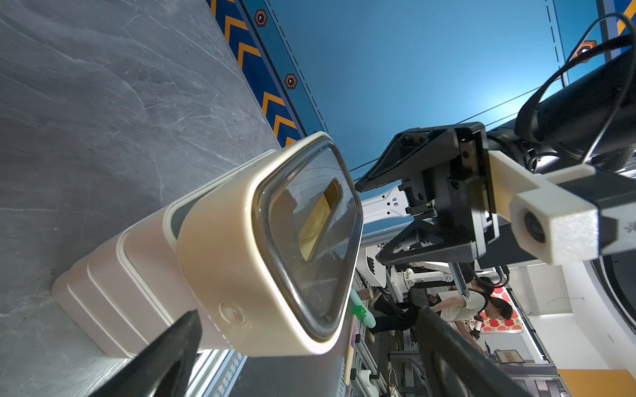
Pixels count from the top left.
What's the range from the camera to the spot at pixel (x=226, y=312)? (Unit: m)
0.133 m
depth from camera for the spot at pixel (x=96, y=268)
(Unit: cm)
18.7 cm
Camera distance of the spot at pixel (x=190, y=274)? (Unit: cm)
13.1 cm
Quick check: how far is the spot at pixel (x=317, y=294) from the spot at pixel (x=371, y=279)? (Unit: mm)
966 mm
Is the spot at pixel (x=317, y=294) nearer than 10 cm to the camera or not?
no
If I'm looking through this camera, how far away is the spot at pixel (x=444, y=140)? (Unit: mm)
181 mm
